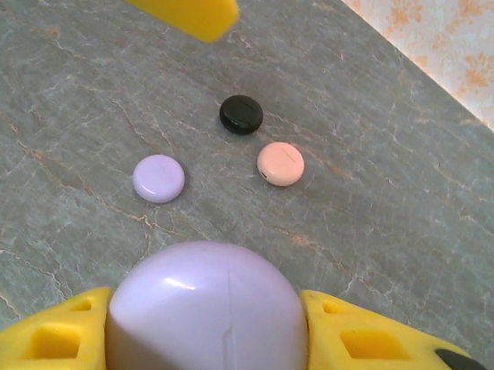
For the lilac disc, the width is 48 mm.
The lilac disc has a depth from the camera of 329 mm.
